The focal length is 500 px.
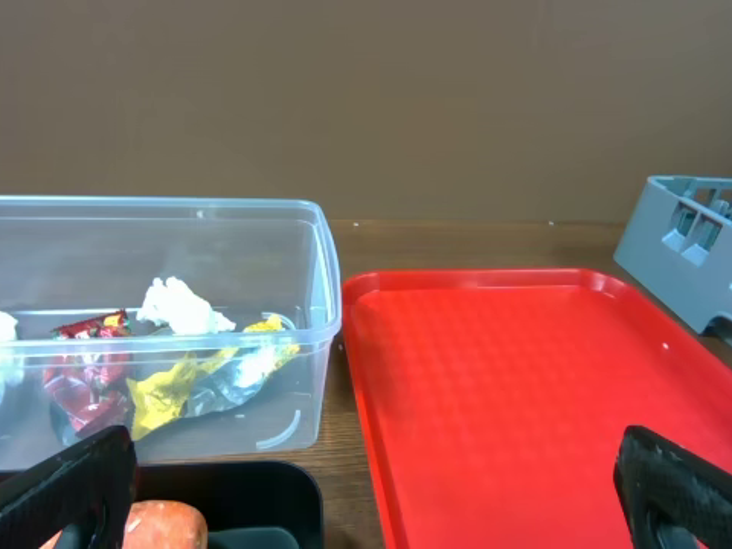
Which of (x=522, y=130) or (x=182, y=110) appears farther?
(x=522, y=130)

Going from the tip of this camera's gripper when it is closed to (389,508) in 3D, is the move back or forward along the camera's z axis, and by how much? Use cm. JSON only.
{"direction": "forward", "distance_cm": 17.6}

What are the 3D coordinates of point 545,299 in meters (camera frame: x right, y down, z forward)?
(0.177, 0.025, 0.482)

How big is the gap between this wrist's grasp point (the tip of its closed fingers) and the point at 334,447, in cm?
23.0

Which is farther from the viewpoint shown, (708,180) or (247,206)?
(708,180)

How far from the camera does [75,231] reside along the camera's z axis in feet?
1.26

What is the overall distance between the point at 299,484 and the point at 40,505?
18.8cm

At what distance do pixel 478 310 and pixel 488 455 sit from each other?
0.17m

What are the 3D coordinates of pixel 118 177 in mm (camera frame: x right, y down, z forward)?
(-282, -110, 570)

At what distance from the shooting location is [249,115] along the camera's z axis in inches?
21.75

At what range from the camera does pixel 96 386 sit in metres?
0.26

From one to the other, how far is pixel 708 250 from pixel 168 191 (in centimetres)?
57.6

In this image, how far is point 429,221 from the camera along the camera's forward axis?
2.084ft

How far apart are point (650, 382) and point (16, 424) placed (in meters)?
0.43

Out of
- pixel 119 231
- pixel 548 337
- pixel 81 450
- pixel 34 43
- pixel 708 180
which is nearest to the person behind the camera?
pixel 81 450

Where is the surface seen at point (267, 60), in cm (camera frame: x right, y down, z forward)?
(-10.4, -22.7, 52.6)

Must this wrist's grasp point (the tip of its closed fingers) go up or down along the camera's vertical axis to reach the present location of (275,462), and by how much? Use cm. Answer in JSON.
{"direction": "down", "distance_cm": 5.9}

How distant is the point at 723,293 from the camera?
0.42 metres

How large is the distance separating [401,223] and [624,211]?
320mm

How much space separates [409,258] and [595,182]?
29.8cm

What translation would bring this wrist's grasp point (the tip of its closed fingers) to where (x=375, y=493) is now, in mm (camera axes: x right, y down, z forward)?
(4, 85, 172)

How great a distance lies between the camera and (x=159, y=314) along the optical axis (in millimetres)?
373

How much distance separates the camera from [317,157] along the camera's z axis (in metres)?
0.59

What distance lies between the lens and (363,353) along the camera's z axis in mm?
395

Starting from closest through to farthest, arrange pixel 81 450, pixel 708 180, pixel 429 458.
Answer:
1. pixel 81 450
2. pixel 429 458
3. pixel 708 180

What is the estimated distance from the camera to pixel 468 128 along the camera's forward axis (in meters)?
0.59

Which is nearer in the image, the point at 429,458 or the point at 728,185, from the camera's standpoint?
the point at 429,458
